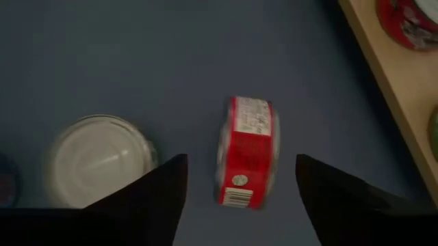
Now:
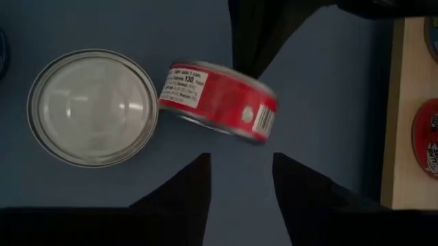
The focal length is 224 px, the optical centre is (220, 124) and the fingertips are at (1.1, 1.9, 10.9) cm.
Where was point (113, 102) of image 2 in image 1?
[109, 157]
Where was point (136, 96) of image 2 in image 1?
[124, 142]
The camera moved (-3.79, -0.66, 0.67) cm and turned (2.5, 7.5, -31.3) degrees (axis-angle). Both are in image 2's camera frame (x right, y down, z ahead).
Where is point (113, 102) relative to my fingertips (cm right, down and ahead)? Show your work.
In image 1: (109, 157)
Lens distortion: small
With the camera's turn undone = (109, 157) rotated by (-2.5, -7.5, 31.3) degrees = (67, 94)
Parallax in x = 67 − 113 = -46 px
Pixels from centre = 67 − 220 = -153 px
Depth = (focal length × move right − pixels from centre × move ahead) ÷ parallax = (224 × (-3.79) − (-153) × 0.67) ÷ (-46) = (-848.96 − (-102.51)) ÷ (-46) = -746.45 ÷ (-46) = 16.2 cm
Right of the camera = (x − centre x) × depth ÷ focal length = (113 − 220) × 16.2 ÷ 224 = -7.7 cm
Down from the camera = (y − centre y) × depth ÷ focal length = (102 − 124) × 16.2 ÷ 224 = -1.6 cm
From the fingertips = (right, down, depth) − fingertips = (-7.7, -1.6, 16.2) − (1.1, 1.9, 10.9) = (-8.8, -3.5, 5.3) cm
If I closed now, would that point be between the fingertips? no
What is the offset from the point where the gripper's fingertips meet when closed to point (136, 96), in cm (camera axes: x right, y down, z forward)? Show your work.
In image 1: (124, 142)
Lens distortion: small
With the camera's turn undone = (124, 142) rotated by (-2.5, -7.5, 31.3) degrees = (91, 89)
Parallax in x = 91 − 136 = -45 px
Pixels from centre = 91 − 220 = -129 px
Depth = (focal length × move right − pixels from centre × move ahead) ÷ parallax = (224 × (-3.79) − (-129) × 0.67) ÷ (-45) = (-848.96 − (-86.43)) ÷ (-45) = -762.53 ÷ (-45) = 16.9 cm
Right of the camera = (x − centre x) × depth ÷ focal length = (136 − 220) × 16.9 ÷ 224 = -6.3 cm
Down from the camera = (y − centre y) × depth ÷ focal length = (96 − 124) × 16.9 ÷ 224 = -2.1 cm
From the fingertips = (right, down, depth) − fingertips = (-6.3, -2.1, 16.9) − (1.1, 1.9, 10.9) = (-7.4, -4.0, 6.0) cm
If I closed now, would that point be between the fingertips? no
